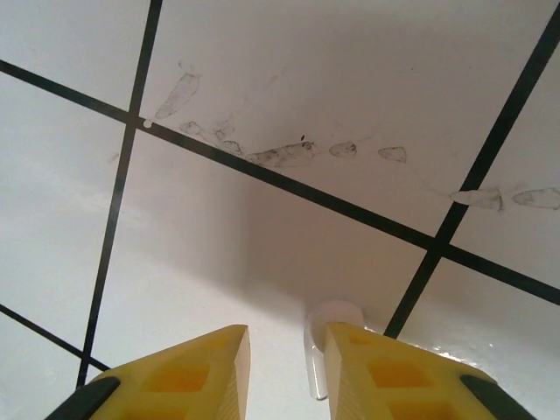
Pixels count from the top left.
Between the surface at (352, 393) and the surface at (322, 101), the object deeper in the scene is the surface at (322, 101).
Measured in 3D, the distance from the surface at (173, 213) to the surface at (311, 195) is 5 centimetres.
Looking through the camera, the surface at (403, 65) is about 9 centimetres away.
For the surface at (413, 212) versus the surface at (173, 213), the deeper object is the surface at (173, 213).
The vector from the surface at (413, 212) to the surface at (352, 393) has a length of 5 centimetres.
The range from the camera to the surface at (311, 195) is 10 centimetres.
